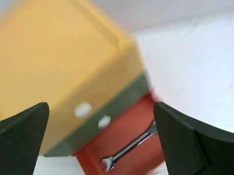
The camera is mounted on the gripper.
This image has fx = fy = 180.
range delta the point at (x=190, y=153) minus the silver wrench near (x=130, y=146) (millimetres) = -269
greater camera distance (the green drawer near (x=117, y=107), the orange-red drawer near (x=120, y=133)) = orange-red drawer
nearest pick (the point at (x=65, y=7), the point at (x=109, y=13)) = point at (x=65, y=7)
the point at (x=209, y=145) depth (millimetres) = 72
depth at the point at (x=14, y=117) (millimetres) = 104
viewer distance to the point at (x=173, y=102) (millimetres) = 368
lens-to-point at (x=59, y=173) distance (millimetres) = 380
